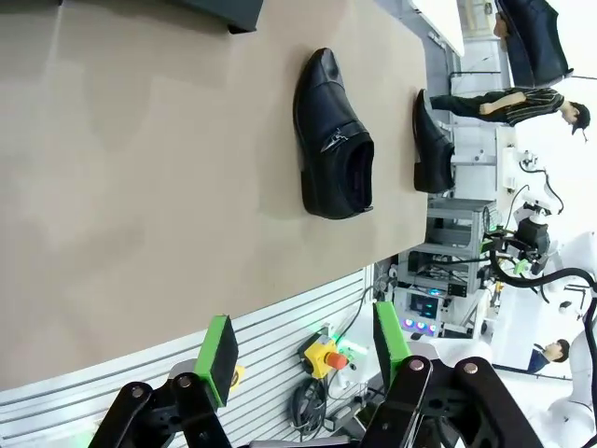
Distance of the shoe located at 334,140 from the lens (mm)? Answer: 469
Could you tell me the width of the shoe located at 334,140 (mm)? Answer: 105
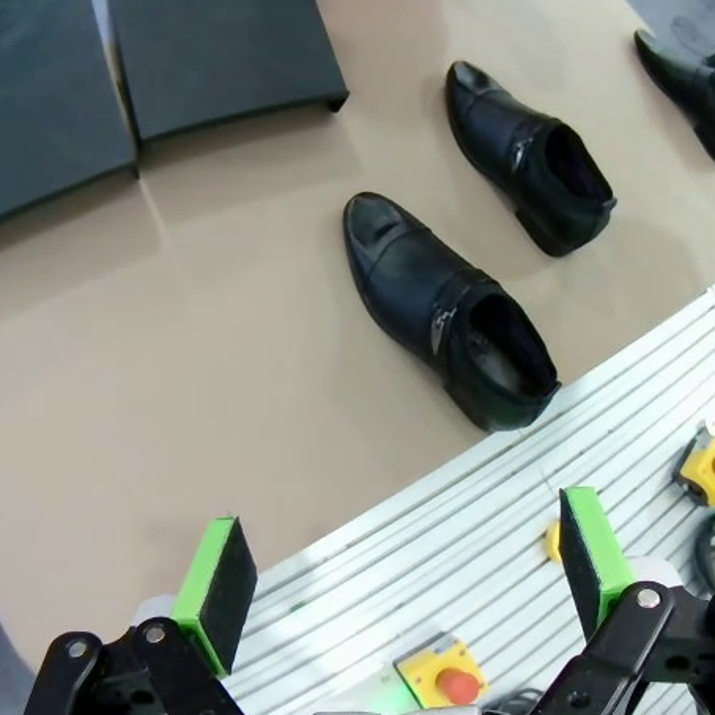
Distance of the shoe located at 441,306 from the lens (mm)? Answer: 488
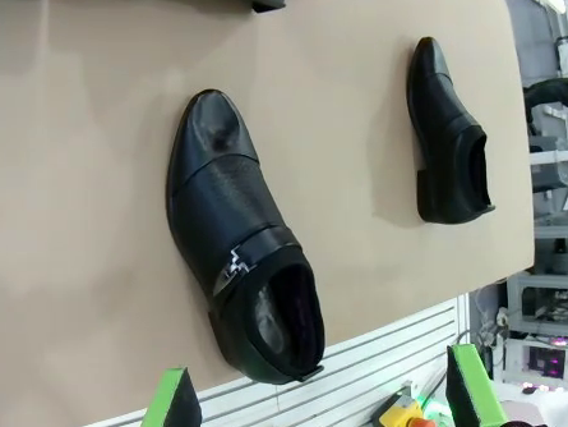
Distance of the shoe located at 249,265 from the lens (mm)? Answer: 369
